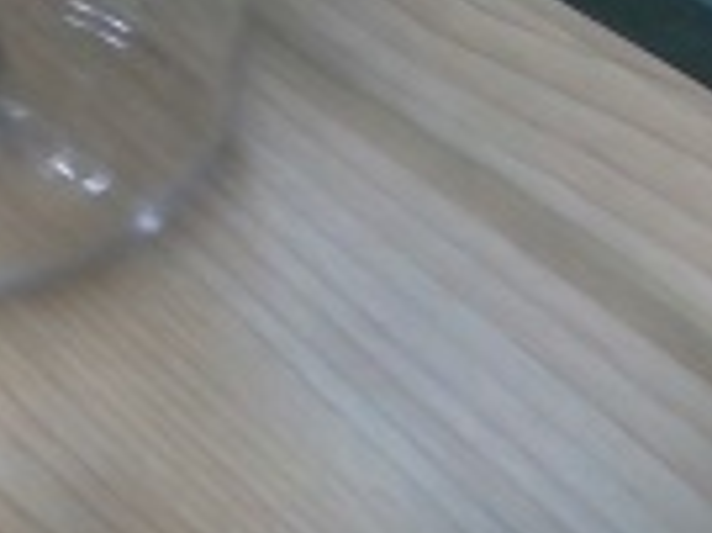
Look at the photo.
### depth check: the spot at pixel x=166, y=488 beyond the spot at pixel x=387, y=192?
nope

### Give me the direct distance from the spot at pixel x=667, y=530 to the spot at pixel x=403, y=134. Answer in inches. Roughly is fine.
3 in

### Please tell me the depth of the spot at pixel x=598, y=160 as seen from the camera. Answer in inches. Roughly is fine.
7 in

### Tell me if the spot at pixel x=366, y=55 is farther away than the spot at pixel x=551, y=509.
yep

